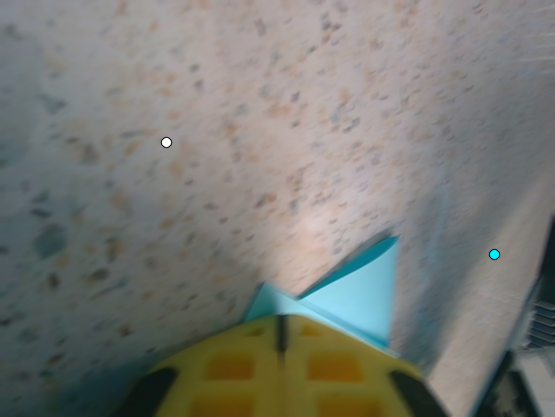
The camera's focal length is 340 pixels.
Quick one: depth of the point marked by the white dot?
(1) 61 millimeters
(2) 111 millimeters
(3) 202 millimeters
1
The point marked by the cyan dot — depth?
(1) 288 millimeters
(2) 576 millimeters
1
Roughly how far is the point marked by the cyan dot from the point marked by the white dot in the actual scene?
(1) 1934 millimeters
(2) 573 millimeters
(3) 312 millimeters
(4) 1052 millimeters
3
